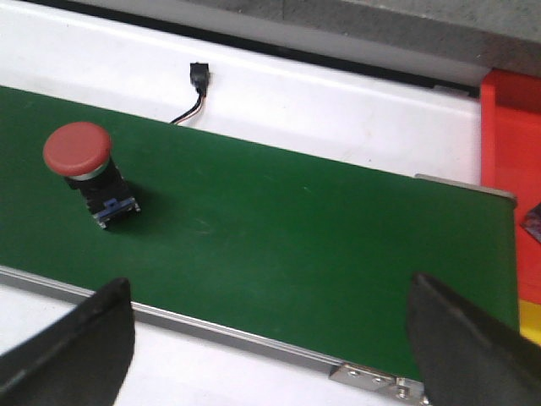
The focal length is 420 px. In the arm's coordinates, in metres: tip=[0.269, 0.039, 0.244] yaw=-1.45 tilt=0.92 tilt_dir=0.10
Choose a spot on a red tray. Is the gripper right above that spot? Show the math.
Red tray: at (510, 95)
Spot straight below the gripper: (274, 401)
Error right in the picture ≈ 0.254 m
Error up in the picture ≈ 0.283 m
Picture right, in the arm's axes = (cos(yaw), sin(yaw)) = (cos(-1.45), sin(-1.45)) = (0.121, -0.993)
Picture up, in the arm's axes = (-sin(yaw), cos(yaw)) = (0.993, 0.121)
Move = error right · picture right + error up · picture up = 0.254 · (0.121, -0.993) + 0.283 · (0.993, 0.121) = (0.312, -0.218) m
Goal = tip + move = (0.269, 0.039) + (0.312, -0.218) = (0.581, -0.179) m
Length of the move = √(0.312² + (-0.218)²) = 0.381 m
Lined up (within 0.02 m)? 0.381 ≥ 0.02, so no
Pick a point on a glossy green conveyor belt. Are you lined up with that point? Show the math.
Glossy green conveyor belt: at (290, 247)
Spot straight below the gripper: (274, 401)
Error right in the picture ≈ 0.014 m
Error up in the picture ≈ 0.090 m
Picture right, in the arm's axes = (cos(yaw), sin(yaw)) = (cos(-1.45), sin(-1.45)) = (0.121, -0.993)
Picture up, in the arm's axes = (-sin(yaw), cos(yaw)) = (0.993, 0.121)
Move = error right · picture right + error up · picture up = 0.014 · (0.121, -0.993) + 0.090 · (0.993, 0.121) = (0.091, -0.003) m
Goal = tip + move = (0.269, 0.039) + (0.091, -0.003) = (0.360, 0.036) m
Length of the move = √(0.091² + (-0.003)²) = 0.091 m
Lined up (within 0.02 m)? 0.091 ≥ 0.02, so no
